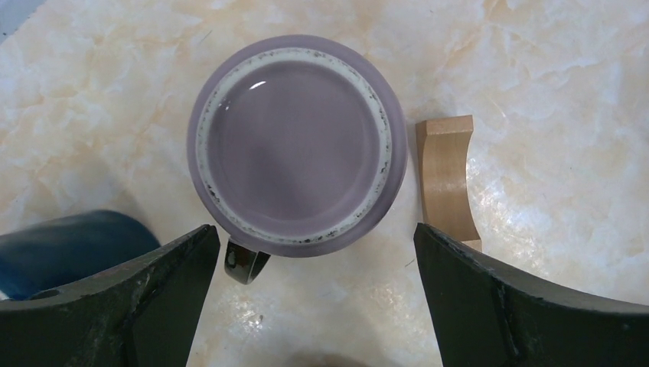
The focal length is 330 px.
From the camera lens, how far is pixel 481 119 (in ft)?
0.637

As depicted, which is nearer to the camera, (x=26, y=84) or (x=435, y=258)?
(x=435, y=258)

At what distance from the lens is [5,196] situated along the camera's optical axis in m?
0.222

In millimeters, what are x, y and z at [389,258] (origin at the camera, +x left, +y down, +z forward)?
(-40, 45, 206)

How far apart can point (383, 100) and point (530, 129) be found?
129 millimetres

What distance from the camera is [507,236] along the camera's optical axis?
199 mm

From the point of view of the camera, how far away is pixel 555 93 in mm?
190

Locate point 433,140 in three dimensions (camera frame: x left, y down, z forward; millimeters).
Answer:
(-58, -24, 177)

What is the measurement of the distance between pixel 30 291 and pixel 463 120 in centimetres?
21.3

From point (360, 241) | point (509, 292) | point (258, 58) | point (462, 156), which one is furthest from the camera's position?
point (360, 241)

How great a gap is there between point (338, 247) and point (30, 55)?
0.239m

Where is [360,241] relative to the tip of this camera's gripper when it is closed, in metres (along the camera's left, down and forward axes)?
(-0.026, 0.015, 0.058)

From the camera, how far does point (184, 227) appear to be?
21.4 cm

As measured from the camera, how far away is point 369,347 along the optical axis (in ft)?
0.698

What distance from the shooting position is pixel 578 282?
0.652 ft

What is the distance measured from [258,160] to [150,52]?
0.453ft

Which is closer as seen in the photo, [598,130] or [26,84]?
[598,130]

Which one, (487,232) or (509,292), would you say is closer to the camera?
(509,292)

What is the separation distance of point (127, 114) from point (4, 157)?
9.2 centimetres

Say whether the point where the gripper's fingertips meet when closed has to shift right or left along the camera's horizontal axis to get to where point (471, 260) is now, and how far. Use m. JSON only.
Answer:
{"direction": "right", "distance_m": 0.049}

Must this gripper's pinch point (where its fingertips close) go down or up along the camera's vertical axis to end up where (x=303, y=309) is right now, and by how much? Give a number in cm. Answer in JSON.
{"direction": "down", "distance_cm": 5.9}

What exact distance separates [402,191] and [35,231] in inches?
7.81

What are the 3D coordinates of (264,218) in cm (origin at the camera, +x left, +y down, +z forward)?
(2.3, 1.2, 12.5)

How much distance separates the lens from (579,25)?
0.185 meters

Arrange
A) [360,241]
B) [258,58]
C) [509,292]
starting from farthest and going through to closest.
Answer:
[360,241]
[258,58]
[509,292]

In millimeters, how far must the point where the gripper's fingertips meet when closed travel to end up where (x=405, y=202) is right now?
76

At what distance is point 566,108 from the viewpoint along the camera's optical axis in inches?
7.47
